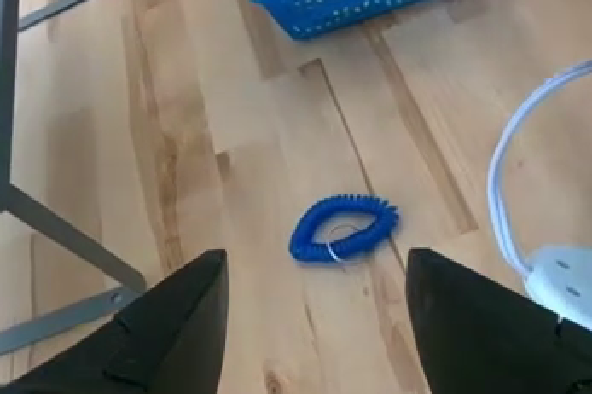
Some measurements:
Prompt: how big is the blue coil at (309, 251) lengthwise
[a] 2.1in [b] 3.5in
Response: [a] 2.1in

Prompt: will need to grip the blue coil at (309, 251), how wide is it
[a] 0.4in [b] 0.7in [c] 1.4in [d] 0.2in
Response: [c] 1.4in

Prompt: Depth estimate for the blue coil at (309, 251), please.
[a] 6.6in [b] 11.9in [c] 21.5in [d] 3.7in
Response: [b] 11.9in

